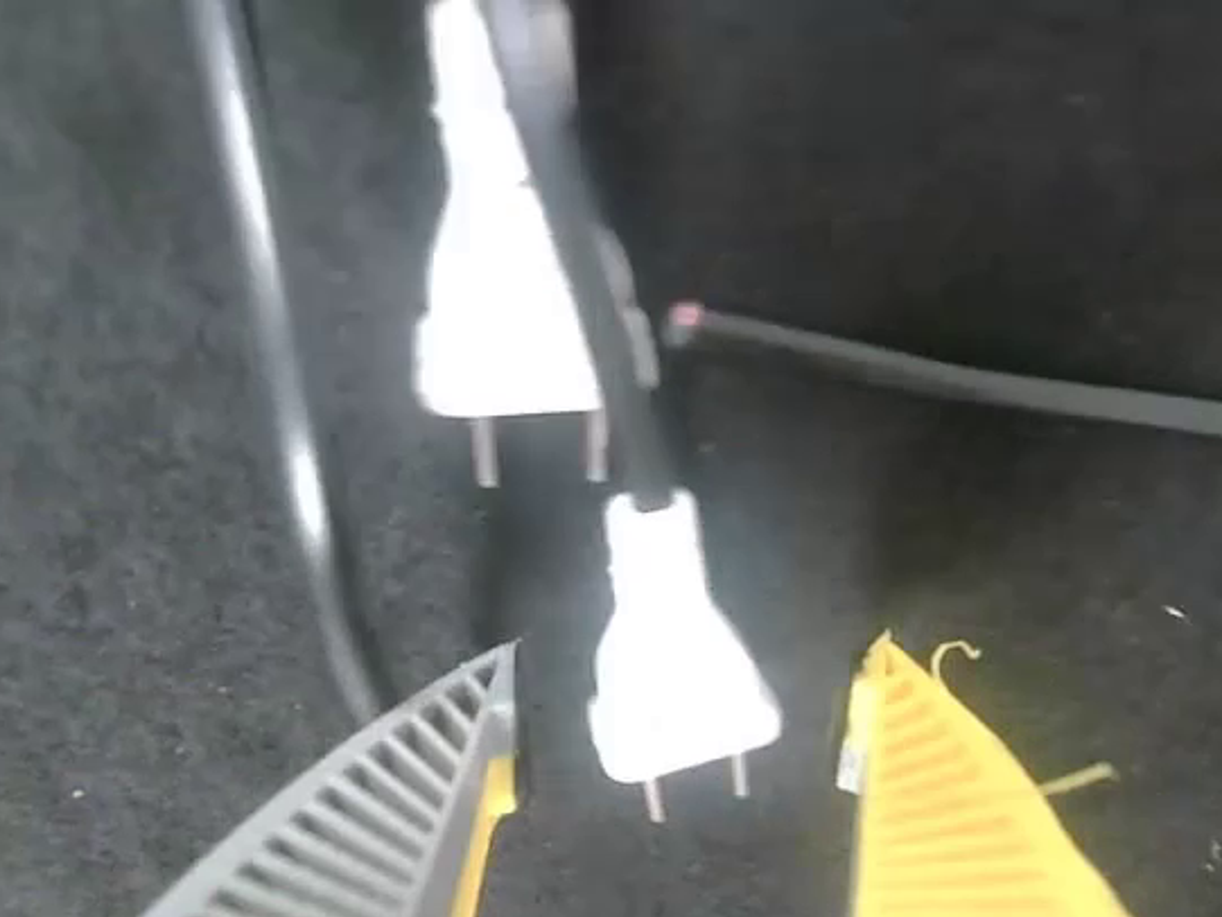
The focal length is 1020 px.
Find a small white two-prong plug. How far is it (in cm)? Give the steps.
Position in the image: (685, 680)
Endpoints: (606, 532), (702, 763)
Size in the image = sqrt((702 - 606)^2 + (763 - 532)^2) = 250 px
Real size: about 3.1 cm
Depth = focal length * real size / size in the image = 1020 * 3.1 / 250 = 12.6 cm
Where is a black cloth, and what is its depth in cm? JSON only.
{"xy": [111, 452], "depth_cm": 11.0}
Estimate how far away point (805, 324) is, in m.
0.11
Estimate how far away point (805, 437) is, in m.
0.12
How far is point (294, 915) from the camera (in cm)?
8.3
